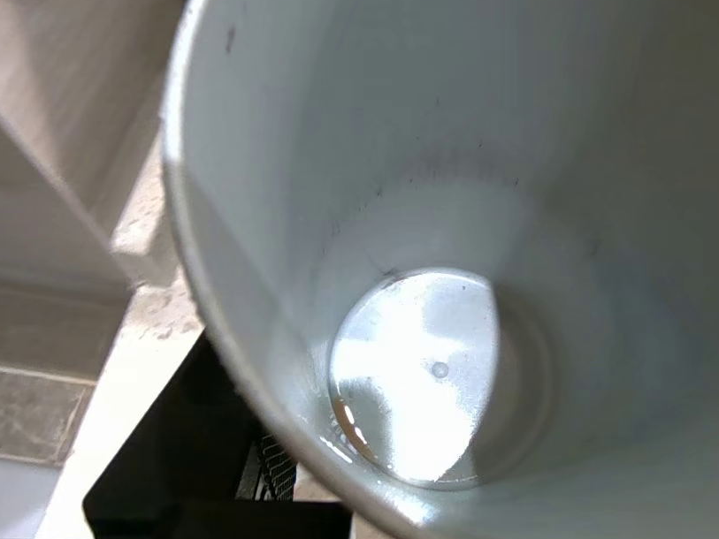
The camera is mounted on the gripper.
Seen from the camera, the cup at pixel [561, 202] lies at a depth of 4 inches.
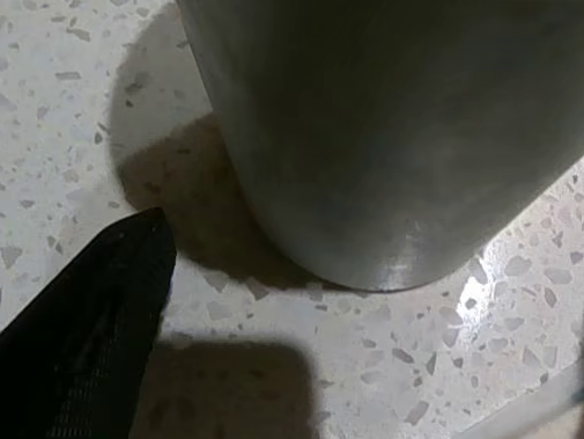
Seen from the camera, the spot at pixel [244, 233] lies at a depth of 6 inches.
